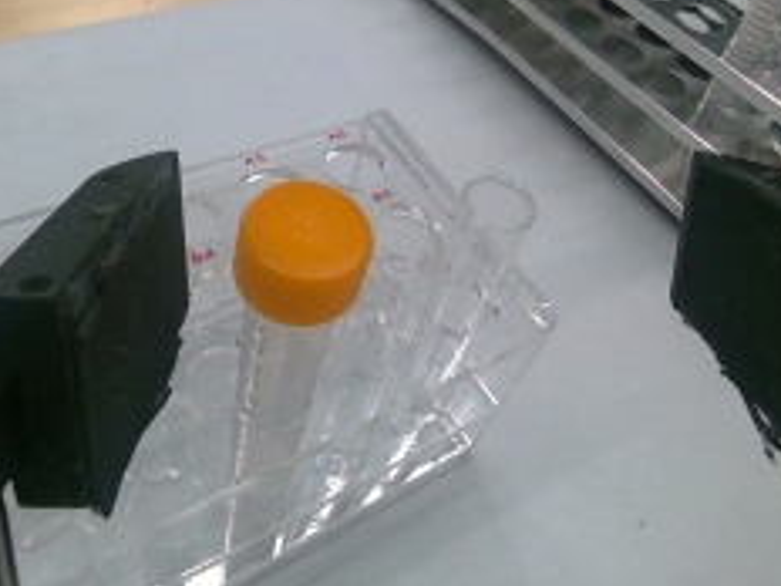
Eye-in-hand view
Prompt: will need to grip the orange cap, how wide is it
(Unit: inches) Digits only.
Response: 0.8

